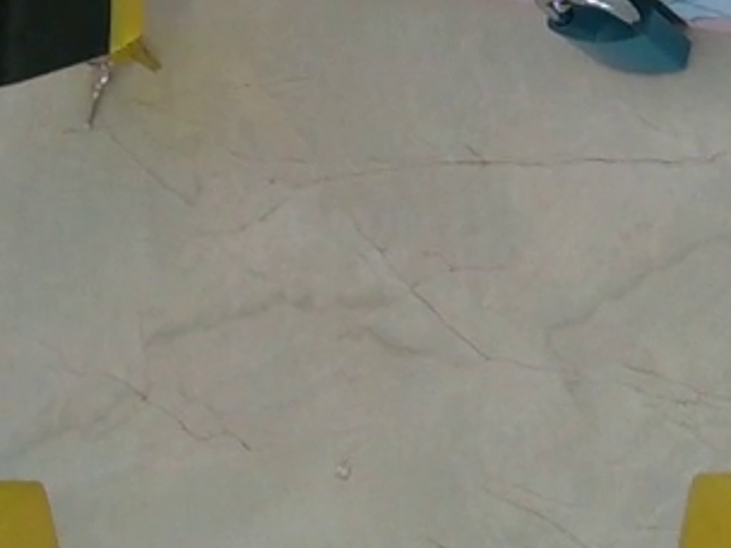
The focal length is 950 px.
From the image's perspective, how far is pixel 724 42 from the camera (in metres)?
0.212

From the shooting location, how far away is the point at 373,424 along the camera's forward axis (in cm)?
26.5

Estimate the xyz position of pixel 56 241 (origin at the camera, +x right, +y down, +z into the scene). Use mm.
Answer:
(-120, -13, 364)

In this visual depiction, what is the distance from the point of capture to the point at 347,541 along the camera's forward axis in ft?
0.876

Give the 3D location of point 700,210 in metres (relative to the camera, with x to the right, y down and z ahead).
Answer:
(0.075, -0.015, 0.213)

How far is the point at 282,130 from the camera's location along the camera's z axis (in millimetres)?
294

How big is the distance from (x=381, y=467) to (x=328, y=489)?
0.020 m

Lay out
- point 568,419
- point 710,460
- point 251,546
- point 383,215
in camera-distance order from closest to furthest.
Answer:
point 710,460 < point 568,419 < point 383,215 < point 251,546

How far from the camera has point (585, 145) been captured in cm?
23.2

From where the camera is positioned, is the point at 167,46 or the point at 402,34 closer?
the point at 402,34

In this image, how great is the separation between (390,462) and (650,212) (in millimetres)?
97

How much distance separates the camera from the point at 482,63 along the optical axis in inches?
9.88

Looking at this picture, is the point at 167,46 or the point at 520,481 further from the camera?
the point at 167,46

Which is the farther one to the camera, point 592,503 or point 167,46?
point 167,46

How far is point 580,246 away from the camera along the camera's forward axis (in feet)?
0.756

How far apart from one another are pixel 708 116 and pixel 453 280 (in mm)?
77

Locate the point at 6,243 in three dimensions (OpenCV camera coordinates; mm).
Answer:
(-148, -13, 386)

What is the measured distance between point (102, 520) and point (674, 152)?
228 millimetres

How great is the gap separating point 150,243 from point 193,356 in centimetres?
4.6

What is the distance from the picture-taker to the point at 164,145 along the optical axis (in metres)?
0.329

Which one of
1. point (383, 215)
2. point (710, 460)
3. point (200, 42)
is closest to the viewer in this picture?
point (710, 460)

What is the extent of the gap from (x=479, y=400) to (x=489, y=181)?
5.6 centimetres

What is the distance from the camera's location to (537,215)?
0.782 feet
